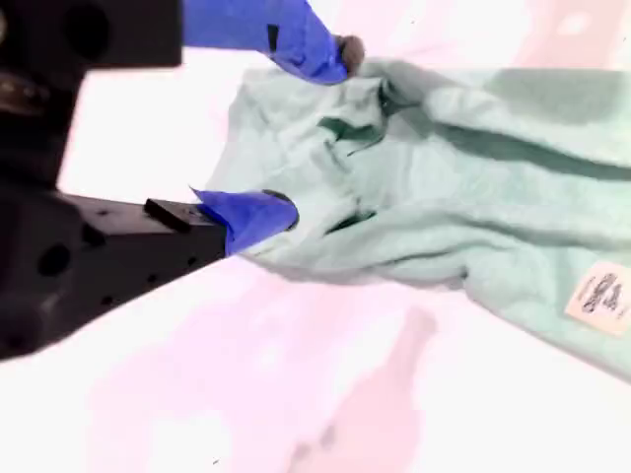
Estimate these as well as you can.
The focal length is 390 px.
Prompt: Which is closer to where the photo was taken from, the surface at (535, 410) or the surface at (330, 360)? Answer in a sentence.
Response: The closer one is the surface at (535, 410).

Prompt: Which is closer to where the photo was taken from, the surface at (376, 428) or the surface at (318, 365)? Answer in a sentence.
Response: The closer one is the surface at (376, 428).

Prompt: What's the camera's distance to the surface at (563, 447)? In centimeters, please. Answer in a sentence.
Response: The depth is 13.1cm.

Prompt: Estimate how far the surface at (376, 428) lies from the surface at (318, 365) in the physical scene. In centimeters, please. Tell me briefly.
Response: approx 4.2cm

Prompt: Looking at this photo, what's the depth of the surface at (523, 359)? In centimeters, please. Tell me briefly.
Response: 14.1cm or so.

